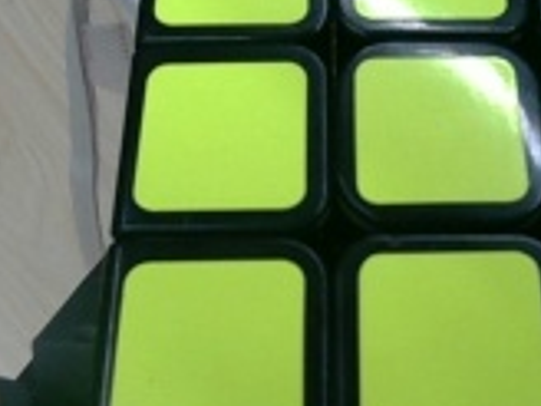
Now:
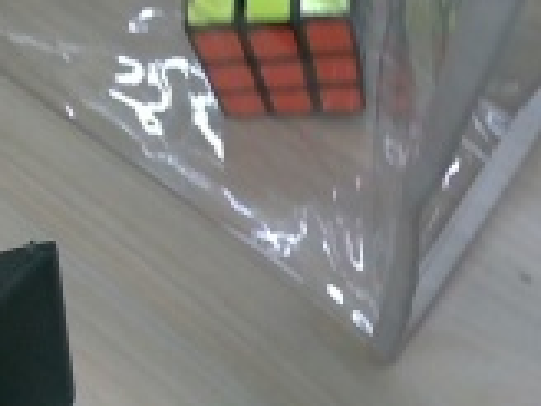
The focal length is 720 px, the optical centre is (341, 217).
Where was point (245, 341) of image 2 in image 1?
out of view
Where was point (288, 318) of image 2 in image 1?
out of view
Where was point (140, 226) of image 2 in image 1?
out of view
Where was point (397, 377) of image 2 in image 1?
out of view
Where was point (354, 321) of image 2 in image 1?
out of view
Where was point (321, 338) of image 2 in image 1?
out of view
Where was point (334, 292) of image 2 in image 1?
out of view
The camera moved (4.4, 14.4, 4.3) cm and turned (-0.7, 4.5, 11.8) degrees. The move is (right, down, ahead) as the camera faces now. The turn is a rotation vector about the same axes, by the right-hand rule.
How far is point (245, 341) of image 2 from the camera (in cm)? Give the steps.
Match in image 1: out of view, so can't triangulate
Depth: about 24.3 cm
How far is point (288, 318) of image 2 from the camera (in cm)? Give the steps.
Match in image 1: out of view, so can't triangulate
Depth: about 24.7 cm
